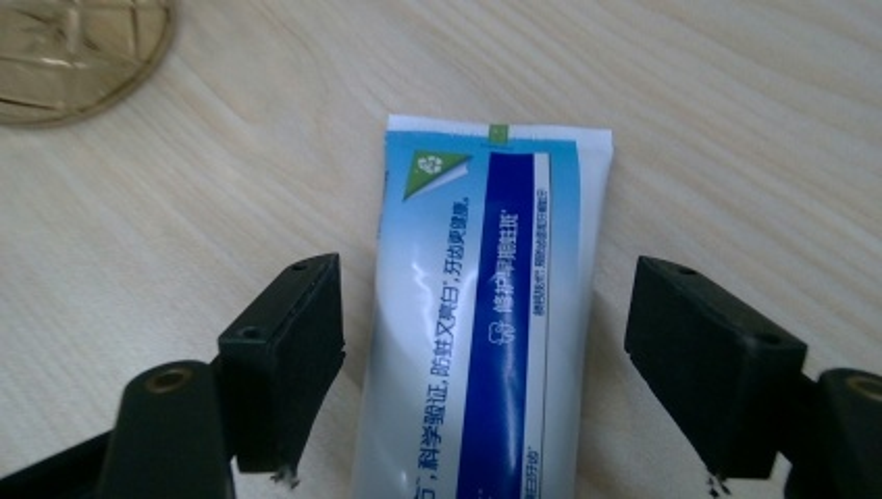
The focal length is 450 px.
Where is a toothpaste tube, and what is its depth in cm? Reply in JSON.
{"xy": [494, 198], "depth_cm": 10.1}
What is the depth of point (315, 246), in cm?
11.8
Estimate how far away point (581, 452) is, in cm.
10.5
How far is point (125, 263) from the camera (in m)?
0.116
